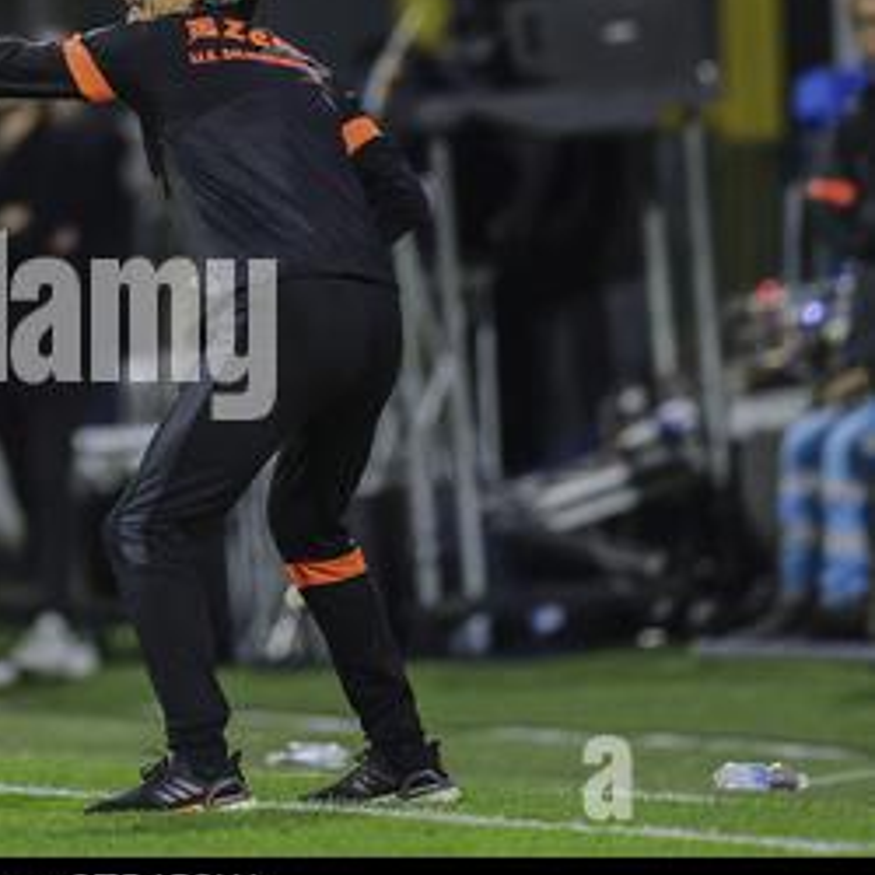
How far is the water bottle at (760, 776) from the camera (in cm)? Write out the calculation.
Opposite edges: (712, 776), (807, 776)
Physical size ≈ 22.9 cm
Size in pixels = 807 - 712 = 95 px
Focal length ≈ 4150 px
Depth = focal length * physical size / size in pixels = 4150 * 22.9 / 95 = 1000.4 cm
